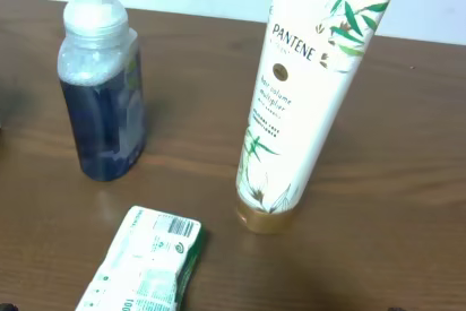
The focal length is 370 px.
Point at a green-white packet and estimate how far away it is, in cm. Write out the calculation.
Pixel: (127, 310)
Opposite edges: (98, 268), (182, 293)
Size in the image = sqrt((182 - 98)^2 + (293 - 268)^2) = 88 px
Actual size: about 5.1 cm
Depth = focal length * actual size / size in the image = 370 * 5.1 / 88 = 21.4 cm
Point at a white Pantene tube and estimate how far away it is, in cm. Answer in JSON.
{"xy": [320, 29], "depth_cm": 16.5}
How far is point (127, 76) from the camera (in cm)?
25.6
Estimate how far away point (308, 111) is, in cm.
19.3
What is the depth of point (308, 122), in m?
0.199
